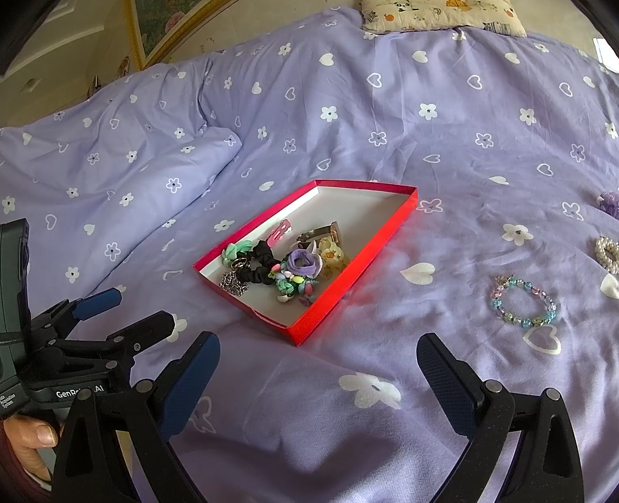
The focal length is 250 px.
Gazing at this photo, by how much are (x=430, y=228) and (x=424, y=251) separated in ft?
0.161

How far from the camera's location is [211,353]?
0.095 meters

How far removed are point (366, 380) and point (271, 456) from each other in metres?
0.075

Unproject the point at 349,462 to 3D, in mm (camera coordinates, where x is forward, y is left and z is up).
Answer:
(89, -19, -104)

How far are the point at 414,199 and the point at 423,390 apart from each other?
0.274m

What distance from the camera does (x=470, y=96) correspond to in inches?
15.22

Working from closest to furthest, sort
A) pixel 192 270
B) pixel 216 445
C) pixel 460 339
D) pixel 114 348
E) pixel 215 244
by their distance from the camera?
pixel 114 348 → pixel 216 445 → pixel 460 339 → pixel 192 270 → pixel 215 244

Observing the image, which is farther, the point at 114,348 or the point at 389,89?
the point at 389,89

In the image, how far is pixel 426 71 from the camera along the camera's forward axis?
1.354 feet

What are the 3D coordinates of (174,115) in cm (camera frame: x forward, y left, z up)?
(74.1, 51.8, 52.6)

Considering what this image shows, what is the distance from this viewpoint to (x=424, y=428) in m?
0.097

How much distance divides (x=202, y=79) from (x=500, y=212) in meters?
1.021

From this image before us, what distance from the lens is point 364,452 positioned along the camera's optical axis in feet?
0.299

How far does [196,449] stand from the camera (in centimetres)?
12.5

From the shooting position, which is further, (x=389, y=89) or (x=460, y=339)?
(x=389, y=89)

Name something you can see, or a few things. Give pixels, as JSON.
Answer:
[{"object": "patterned pillow", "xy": [436, 7]}, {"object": "pastel bead bracelet", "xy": [522, 301]}, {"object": "purple trinket", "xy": [615, 202]}]

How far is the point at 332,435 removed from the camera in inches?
4.12

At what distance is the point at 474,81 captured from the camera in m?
0.367
